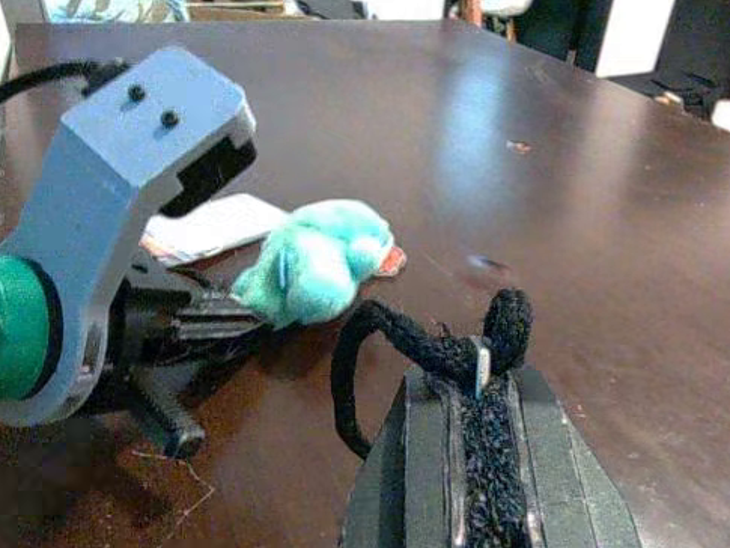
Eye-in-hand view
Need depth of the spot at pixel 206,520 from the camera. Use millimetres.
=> Close to 217 millimetres.
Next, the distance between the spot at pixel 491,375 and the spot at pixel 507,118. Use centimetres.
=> Around 57.9 centimetres.
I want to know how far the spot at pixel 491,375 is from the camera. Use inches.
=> Approximately 3.5 inches.
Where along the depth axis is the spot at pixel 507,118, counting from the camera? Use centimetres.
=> It's about 62.6 centimetres away.
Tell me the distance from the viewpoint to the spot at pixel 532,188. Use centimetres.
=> Somewhere near 47.7 centimetres.
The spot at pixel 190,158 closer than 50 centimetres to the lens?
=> Yes.
